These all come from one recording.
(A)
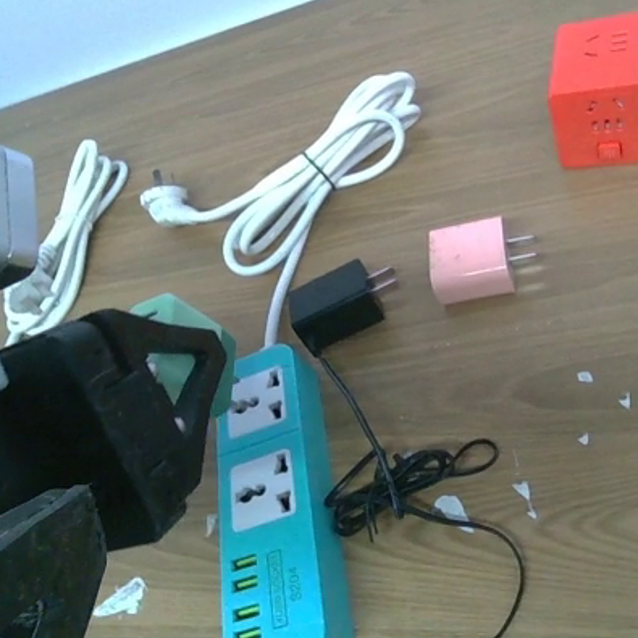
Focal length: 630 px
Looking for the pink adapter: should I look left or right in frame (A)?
Right.
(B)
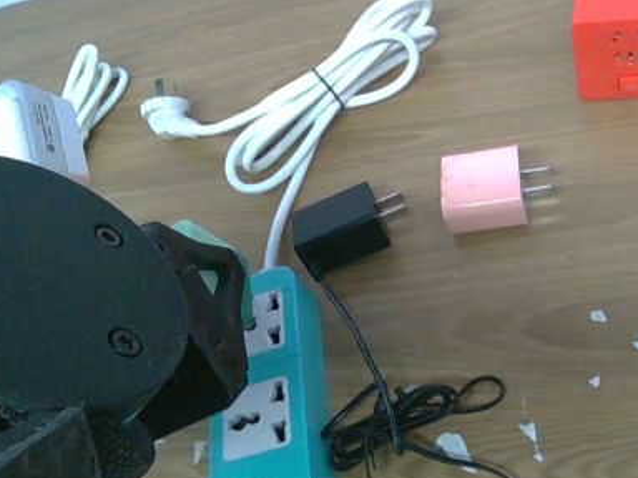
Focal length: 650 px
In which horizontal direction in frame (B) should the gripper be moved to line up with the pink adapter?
Right.
